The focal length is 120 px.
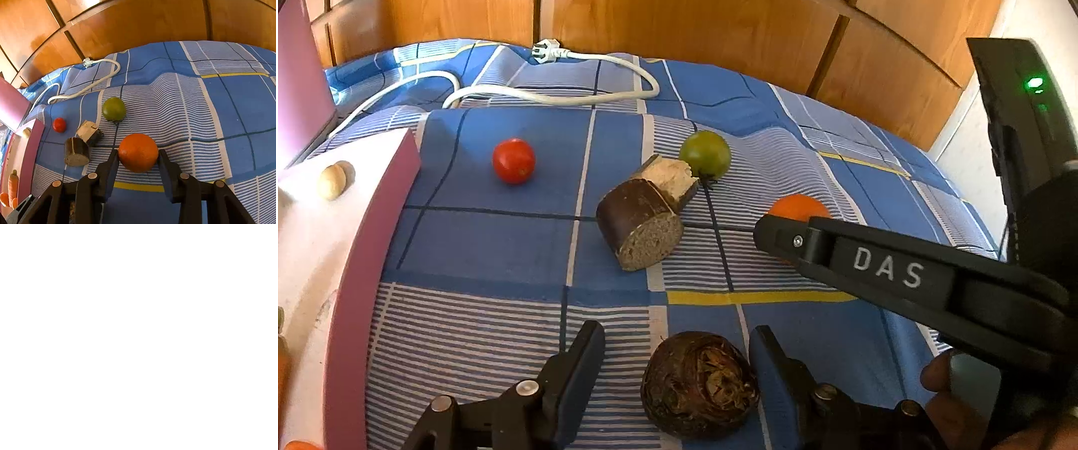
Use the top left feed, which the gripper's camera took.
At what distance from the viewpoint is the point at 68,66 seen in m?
0.347

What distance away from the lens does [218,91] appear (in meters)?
0.147

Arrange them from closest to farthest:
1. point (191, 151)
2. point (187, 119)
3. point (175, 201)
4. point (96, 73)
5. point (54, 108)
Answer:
point (175, 201) < point (191, 151) < point (187, 119) < point (54, 108) < point (96, 73)

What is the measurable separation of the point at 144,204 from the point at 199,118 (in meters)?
0.112

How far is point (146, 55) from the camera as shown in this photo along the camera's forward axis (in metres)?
0.251

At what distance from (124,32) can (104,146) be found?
29.0 cm

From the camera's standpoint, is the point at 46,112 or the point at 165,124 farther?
the point at 46,112

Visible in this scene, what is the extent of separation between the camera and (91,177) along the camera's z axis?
72 millimetres

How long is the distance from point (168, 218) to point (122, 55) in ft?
1.083

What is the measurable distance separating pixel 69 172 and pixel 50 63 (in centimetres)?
41.0

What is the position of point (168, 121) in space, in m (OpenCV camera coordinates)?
(0.035, 0.010, 0.136)

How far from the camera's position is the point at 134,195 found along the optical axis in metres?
0.101

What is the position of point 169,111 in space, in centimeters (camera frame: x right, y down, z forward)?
(3.7, -0.1, 14.2)

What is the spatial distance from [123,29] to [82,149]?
0.987ft

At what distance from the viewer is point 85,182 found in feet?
0.214

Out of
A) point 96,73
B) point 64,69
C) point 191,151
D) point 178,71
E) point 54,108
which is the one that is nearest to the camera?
point 191,151

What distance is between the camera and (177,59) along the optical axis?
0.209 meters

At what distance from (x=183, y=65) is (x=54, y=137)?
0.274m

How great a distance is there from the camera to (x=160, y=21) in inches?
9.71

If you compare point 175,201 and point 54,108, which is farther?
point 54,108

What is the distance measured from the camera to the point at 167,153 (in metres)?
0.117

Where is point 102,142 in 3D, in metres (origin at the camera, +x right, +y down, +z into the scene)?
(-0.047, 0.041, 0.156)

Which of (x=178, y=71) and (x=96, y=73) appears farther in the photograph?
(x=96, y=73)
